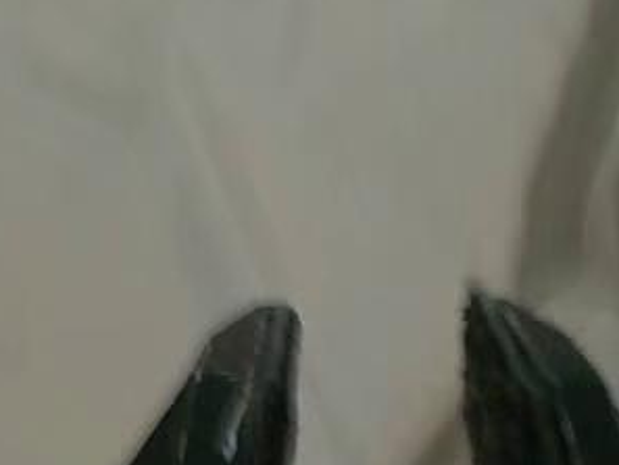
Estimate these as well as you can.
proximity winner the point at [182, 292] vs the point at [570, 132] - The point at [182, 292].
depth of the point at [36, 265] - 28.2 centimeters.
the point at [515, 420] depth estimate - 8.6 centimeters.
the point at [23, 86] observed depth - 33.1 centimeters.
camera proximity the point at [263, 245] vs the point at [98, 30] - The point at [263, 245].
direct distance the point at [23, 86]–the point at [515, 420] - 29.0 centimeters.
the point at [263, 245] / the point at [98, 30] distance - 13.2 centimeters.
